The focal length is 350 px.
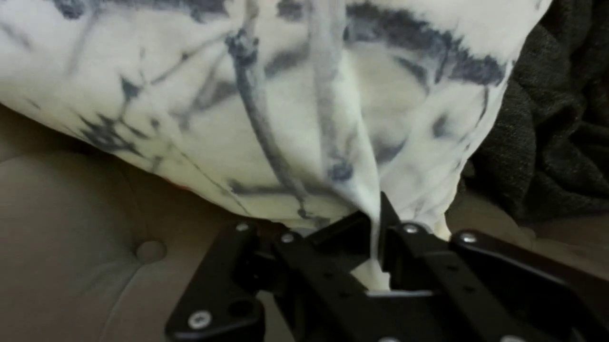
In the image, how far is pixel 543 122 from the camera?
1.250 ft

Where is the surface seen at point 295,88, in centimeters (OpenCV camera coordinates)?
(-0.4, -3.5, 14.2)

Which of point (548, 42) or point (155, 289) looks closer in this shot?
point (155, 289)

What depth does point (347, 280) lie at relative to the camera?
9.4 cm

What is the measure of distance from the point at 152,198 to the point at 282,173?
0.165m

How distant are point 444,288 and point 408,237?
1.31 inches

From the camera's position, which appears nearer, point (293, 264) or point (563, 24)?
point (293, 264)

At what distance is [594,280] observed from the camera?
97 millimetres

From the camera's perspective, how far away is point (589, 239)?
1.231 feet

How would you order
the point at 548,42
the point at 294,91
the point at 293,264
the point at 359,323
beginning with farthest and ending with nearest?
the point at 548,42
the point at 294,91
the point at 293,264
the point at 359,323

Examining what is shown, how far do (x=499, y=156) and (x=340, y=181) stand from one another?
10.83 inches

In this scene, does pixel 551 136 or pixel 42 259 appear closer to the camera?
pixel 42 259

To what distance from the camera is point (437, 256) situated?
103 millimetres

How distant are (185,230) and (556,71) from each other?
0.391 meters

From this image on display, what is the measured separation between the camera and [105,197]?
248 mm

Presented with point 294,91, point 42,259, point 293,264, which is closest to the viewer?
point 293,264

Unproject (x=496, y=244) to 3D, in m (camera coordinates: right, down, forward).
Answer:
(0.063, 0.024, 0.117)

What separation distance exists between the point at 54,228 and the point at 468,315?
0.229 m

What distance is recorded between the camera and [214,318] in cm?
8.6

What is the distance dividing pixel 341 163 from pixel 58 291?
18.2 cm

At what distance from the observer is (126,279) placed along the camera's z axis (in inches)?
8.93

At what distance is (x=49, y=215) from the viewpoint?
210 millimetres

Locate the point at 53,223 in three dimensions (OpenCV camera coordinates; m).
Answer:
(-0.152, 0.030, 0.210)
